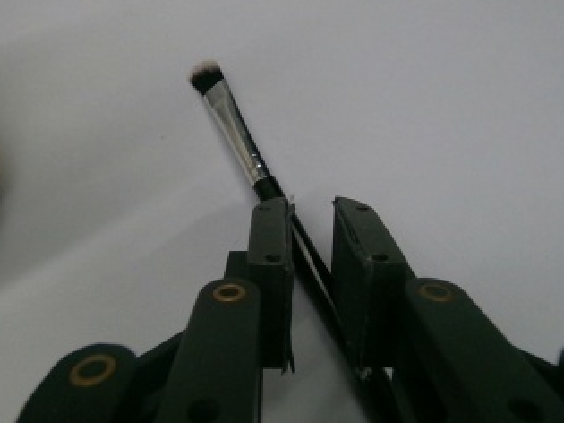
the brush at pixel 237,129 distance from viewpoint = 0.126 m
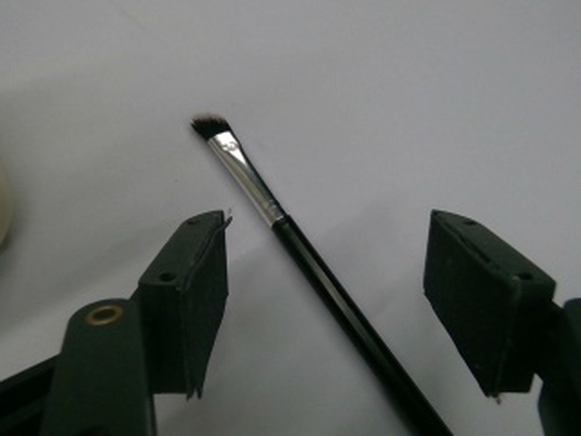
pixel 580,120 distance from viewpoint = 0.155 m
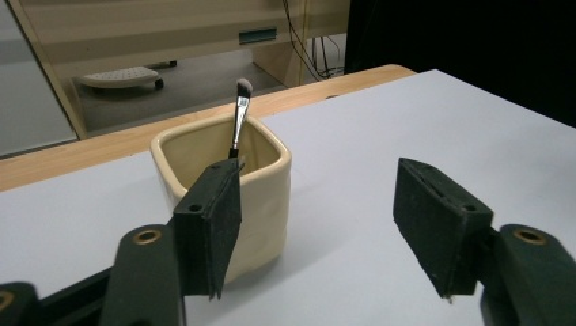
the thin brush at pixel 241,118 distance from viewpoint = 0.231 m
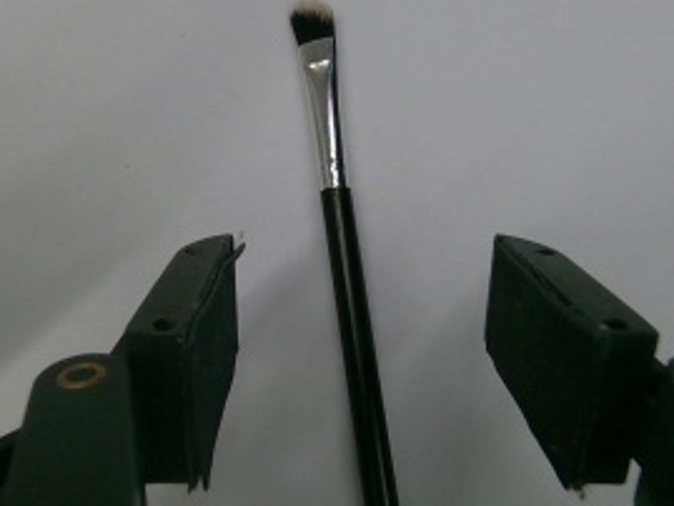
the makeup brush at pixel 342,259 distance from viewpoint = 0.127 m
